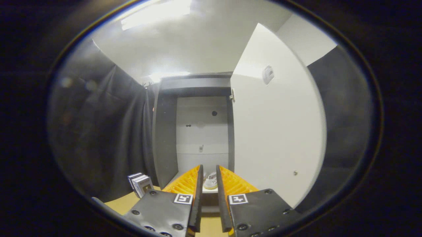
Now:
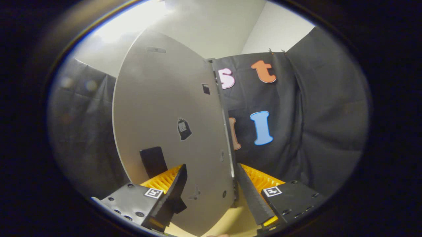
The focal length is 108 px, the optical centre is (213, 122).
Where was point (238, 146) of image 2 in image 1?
hidden
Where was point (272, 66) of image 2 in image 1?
hidden
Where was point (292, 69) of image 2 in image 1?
hidden
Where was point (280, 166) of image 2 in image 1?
hidden
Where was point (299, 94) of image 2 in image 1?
hidden
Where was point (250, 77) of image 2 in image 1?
hidden
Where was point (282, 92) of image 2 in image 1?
hidden
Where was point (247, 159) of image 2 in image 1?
hidden
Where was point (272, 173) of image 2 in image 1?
hidden
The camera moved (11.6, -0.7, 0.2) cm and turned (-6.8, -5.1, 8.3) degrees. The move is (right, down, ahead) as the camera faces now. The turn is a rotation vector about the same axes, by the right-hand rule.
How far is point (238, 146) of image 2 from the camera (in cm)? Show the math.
Match in image 1: hidden, so can't triangulate
Depth by eye ≈ 86.1 cm
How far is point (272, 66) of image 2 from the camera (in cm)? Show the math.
Match in image 1: hidden, so can't triangulate
Depth by eye ≈ 73.3 cm
